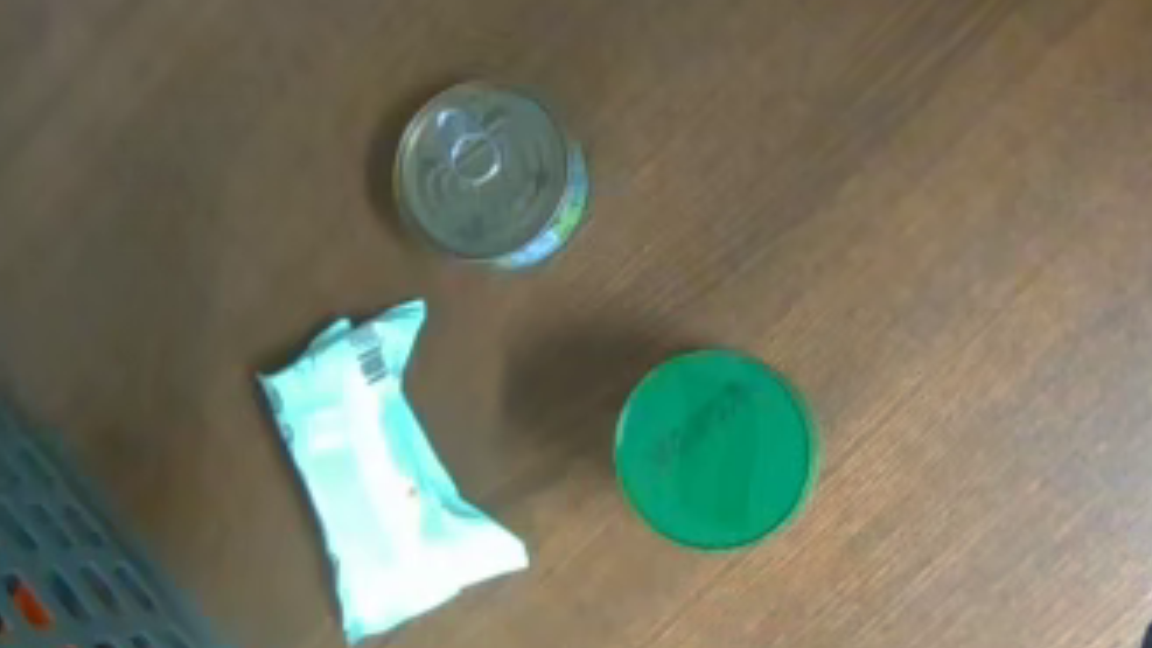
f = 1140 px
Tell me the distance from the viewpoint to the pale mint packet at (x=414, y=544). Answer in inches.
Roughly 17.7 inches from the viewpoint.

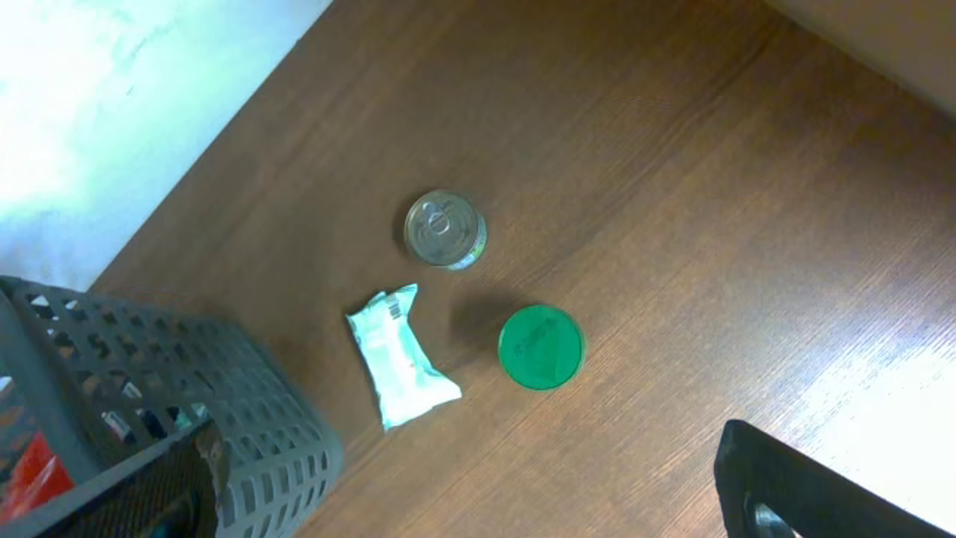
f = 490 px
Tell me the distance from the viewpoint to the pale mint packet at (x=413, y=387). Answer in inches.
Roughly 17.8 inches from the viewpoint.

